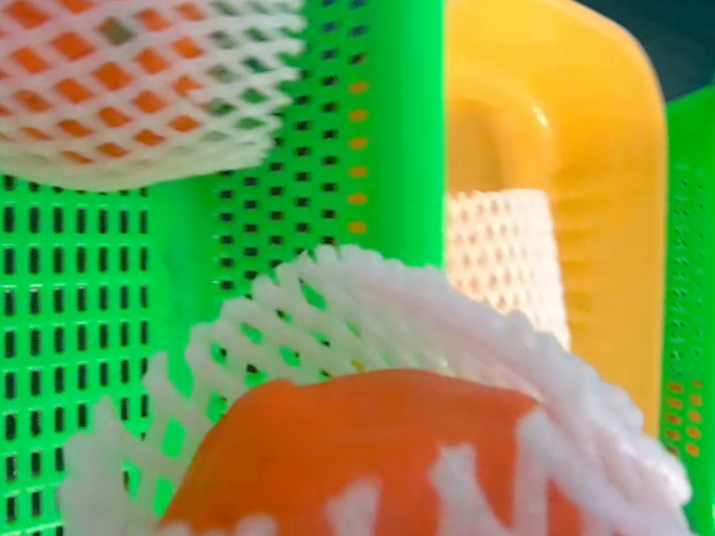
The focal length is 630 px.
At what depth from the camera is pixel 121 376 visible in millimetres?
217

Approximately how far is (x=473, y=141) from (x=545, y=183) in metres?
0.051

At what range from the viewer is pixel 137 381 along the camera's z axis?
0.710 ft

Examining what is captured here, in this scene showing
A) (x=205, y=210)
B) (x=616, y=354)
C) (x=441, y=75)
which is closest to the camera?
(x=441, y=75)

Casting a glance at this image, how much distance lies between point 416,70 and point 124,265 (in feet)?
0.392

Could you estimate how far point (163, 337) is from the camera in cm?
21.9

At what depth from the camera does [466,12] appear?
9.26 inches

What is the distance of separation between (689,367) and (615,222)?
0.069m

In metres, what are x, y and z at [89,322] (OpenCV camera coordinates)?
(-0.084, 0.015, 0.207)

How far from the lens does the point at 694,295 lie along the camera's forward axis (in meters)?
0.267

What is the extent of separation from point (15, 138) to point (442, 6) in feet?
0.355

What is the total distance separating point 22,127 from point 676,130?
266 mm

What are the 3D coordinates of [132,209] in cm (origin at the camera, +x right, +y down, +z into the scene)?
(-7.3, -1.9, 21.1)

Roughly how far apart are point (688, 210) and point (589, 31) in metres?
0.088

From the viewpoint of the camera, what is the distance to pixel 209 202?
20.8 centimetres

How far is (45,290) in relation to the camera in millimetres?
200

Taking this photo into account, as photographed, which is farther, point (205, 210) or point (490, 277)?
point (490, 277)

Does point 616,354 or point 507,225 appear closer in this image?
point 507,225

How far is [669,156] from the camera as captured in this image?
28.1cm

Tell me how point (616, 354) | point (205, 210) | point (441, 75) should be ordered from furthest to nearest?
1. point (616, 354)
2. point (205, 210)
3. point (441, 75)

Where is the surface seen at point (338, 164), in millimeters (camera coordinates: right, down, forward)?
(-5, -26, 165)

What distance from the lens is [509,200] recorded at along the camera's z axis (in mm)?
253

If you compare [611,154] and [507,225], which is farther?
[611,154]
